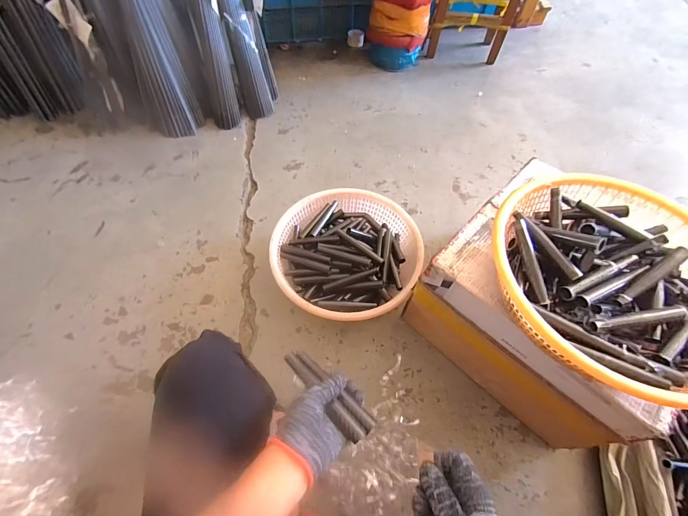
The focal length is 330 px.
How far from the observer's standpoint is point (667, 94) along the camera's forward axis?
4.542 ft

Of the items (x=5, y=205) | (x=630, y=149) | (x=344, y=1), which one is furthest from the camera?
(x=344, y=1)

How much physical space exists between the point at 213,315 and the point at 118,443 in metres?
0.341

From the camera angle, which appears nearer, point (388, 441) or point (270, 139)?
point (388, 441)

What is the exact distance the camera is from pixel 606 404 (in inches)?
22.28

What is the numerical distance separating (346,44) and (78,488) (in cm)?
186.9

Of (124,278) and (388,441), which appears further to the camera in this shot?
(124,278)

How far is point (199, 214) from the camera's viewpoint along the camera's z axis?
1.072 m

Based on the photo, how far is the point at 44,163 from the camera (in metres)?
1.161

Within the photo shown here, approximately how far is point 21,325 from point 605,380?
1263 millimetres

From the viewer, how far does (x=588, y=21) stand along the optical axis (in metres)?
1.827

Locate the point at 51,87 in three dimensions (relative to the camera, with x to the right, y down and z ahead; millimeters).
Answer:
(-1115, -648, 1225)

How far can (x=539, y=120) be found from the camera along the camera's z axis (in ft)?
4.513

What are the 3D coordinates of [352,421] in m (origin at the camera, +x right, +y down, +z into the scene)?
(0.010, 0.211, 0.424)

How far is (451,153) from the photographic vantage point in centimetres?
126.1

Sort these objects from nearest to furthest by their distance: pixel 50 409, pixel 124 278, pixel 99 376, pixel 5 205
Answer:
1. pixel 50 409
2. pixel 99 376
3. pixel 124 278
4. pixel 5 205

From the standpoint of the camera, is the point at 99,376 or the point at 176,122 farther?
the point at 176,122

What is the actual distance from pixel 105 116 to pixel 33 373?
95.3 centimetres

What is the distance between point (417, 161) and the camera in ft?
4.035

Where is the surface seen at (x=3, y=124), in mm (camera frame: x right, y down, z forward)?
(-1301, -509, 1220)

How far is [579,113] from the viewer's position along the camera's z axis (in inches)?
54.40

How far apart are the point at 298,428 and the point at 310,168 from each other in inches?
38.46

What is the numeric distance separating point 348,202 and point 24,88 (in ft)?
4.250
